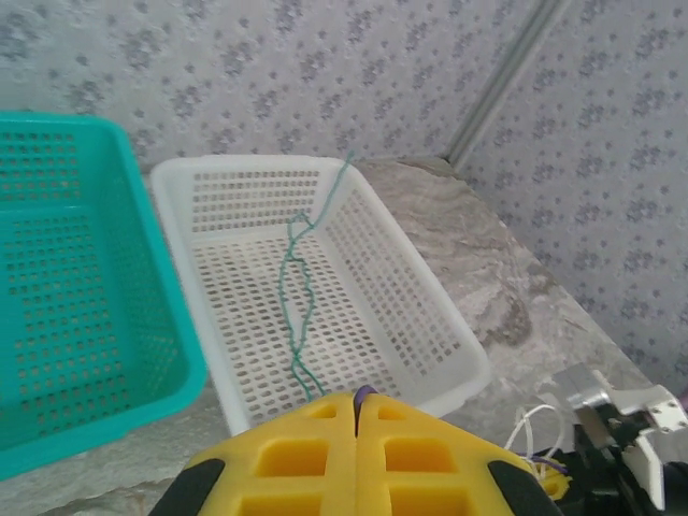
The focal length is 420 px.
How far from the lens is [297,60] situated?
59.1 centimetres

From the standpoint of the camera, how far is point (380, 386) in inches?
18.82

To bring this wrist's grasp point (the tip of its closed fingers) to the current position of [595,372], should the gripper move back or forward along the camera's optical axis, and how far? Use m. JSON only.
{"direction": "forward", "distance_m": 0.185}

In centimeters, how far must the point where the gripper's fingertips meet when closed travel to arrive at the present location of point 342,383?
38.4

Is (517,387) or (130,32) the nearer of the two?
(130,32)

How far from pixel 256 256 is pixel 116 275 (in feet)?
0.527

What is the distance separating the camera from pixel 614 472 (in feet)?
0.903

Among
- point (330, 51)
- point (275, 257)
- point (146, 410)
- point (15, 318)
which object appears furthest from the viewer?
point (330, 51)

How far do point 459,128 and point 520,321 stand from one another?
46.8 centimetres

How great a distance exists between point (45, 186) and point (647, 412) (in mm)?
581

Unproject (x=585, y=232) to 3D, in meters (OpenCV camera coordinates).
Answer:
(0.439, -0.048, 0.779)

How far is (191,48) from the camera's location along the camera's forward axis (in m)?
0.505

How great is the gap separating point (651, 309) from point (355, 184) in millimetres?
562

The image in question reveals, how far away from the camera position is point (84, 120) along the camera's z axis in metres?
0.448

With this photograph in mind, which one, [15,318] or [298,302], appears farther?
[298,302]

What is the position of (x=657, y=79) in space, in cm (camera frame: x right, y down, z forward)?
(48.0, -28.0, 65.0)

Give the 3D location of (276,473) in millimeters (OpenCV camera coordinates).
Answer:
(-12, 37, 72)

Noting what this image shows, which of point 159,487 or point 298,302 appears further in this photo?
point 298,302

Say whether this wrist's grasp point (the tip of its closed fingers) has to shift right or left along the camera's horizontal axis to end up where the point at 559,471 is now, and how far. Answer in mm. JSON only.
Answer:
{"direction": "right", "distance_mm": 143}

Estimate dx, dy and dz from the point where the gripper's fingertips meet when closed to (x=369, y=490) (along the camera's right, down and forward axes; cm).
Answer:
(0.1, -0.4, -3.6)

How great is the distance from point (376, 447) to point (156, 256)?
13.63 inches

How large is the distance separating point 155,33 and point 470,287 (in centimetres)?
54.2

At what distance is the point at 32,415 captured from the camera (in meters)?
0.344

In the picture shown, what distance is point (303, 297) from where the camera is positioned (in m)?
0.522

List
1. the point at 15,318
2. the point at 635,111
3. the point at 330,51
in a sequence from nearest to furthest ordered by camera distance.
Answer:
the point at 15,318 < the point at 330,51 < the point at 635,111

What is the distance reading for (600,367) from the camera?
0.647 metres

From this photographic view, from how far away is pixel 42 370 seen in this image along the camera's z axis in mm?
368
